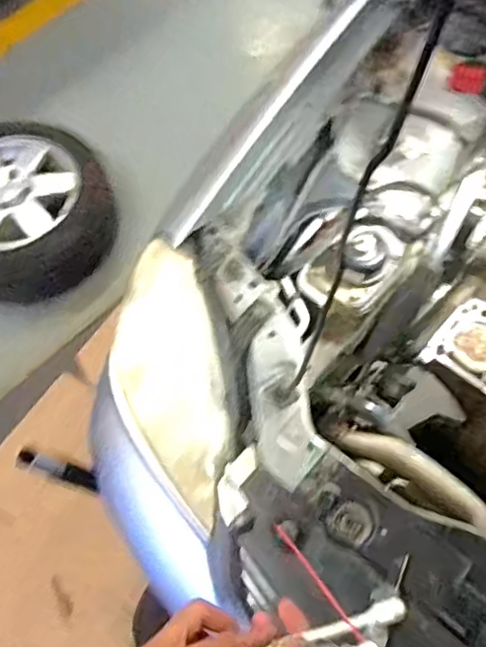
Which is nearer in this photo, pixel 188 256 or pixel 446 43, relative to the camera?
pixel 188 256

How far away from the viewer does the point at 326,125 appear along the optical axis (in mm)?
1005

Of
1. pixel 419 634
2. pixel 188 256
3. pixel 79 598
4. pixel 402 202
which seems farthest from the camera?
pixel 79 598

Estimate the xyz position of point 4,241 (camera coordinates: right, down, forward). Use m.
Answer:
(-0.691, -0.230, 1.782)

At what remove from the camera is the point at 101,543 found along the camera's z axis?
1.503 metres

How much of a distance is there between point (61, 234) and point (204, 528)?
47.66 inches

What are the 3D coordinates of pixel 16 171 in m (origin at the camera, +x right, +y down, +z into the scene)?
(-0.673, -0.443, 1.849)

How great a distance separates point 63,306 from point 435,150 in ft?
3.970

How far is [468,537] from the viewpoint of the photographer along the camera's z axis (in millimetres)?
685

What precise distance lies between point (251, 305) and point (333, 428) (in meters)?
0.226

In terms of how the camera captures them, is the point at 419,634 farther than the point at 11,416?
No

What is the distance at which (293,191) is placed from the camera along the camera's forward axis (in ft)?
3.538

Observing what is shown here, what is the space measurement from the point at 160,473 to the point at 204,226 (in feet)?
1.206

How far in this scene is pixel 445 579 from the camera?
26.60 inches

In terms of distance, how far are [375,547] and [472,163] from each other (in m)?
0.727

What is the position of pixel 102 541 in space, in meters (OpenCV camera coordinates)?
(-0.363, 0.567, 1.505)

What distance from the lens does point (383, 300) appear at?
1085 mm

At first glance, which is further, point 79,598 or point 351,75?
point 79,598

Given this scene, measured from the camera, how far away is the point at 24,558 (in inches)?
57.29

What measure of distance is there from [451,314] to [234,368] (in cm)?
43.1

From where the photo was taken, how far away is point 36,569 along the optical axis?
1458 millimetres

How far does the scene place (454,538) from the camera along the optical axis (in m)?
0.683

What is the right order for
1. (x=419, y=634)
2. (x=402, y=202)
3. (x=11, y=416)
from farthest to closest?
1. (x=11, y=416)
2. (x=402, y=202)
3. (x=419, y=634)
